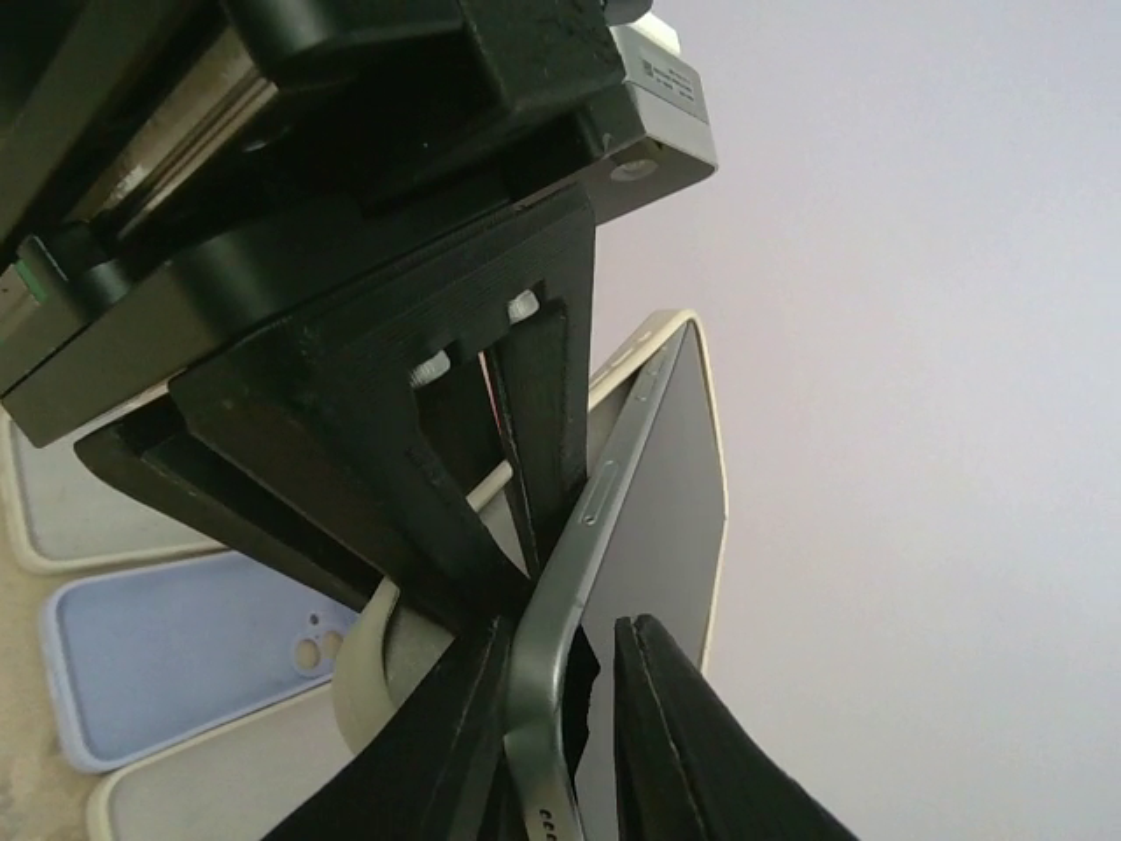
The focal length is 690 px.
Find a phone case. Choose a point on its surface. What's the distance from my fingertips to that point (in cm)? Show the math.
Where the fingertips would meet: at (565, 655), depth ≈ 9.6 cm
Phone case: at (165, 652), depth ≈ 29.9 cm
Ahead = object depth - fingertip depth = 29.9 - 9.6 = 20.3 cm
Right of the fingertips ≈ -17.5 cm
Down from the fingertips ≈ 7.1 cm
Straight-line distance = sqrt(ahead^2 + right^2 + down^2) = sqrt(20.3^2 + (-17.5)^2 + 7.1^2) = 27.7 cm
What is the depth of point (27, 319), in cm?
7.8
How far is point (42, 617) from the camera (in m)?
0.268
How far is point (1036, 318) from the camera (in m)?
0.434
